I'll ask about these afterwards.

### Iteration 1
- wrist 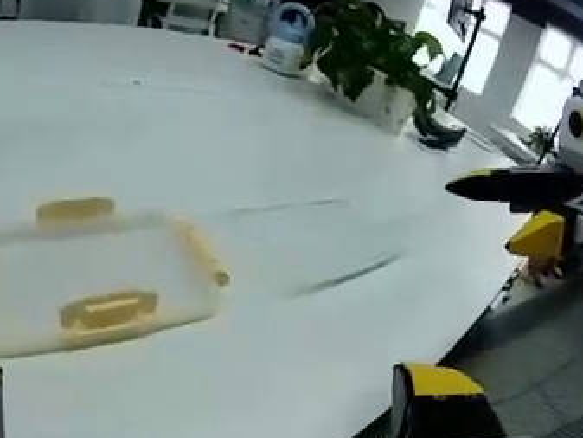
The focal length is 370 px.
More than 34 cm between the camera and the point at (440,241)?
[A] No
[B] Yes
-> B
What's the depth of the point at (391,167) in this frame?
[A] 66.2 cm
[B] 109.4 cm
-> A
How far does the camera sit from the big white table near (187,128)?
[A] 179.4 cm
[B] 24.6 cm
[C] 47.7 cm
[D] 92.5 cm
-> C
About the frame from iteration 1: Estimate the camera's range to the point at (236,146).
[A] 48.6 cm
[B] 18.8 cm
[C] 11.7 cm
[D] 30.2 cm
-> A

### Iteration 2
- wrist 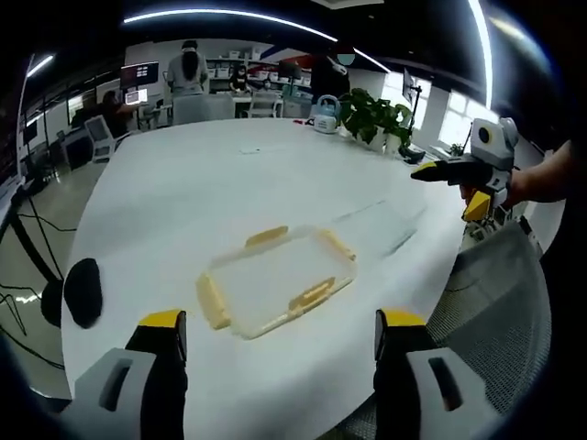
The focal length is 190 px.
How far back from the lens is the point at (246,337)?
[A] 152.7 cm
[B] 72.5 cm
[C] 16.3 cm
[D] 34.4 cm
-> C
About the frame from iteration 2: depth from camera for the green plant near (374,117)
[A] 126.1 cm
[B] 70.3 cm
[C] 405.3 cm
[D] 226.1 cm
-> B

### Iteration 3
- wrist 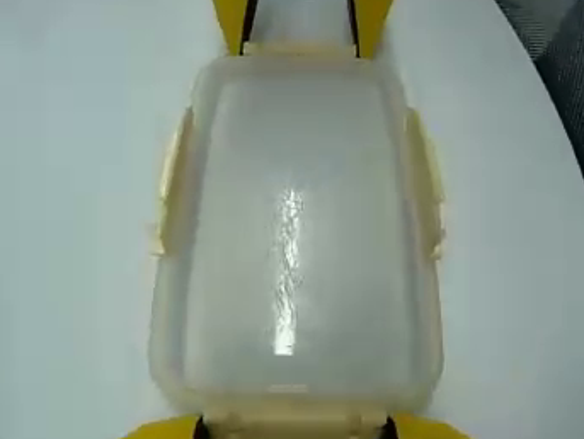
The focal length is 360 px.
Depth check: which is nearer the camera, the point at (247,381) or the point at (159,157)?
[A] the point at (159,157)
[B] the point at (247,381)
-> B
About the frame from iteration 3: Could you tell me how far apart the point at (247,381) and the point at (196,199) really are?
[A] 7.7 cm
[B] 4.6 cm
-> A
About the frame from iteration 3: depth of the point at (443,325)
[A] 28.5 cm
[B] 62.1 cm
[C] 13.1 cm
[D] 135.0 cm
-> C
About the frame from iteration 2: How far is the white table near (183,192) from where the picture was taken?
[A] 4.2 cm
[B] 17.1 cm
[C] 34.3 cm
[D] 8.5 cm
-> C
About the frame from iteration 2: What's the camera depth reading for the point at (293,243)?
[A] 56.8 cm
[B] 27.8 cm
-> B
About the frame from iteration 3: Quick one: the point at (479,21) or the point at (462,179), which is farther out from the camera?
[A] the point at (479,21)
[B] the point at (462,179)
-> A
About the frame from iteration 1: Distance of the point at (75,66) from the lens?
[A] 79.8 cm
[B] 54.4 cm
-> B
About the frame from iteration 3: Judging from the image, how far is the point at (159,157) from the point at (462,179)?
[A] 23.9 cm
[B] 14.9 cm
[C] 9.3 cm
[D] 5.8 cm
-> B
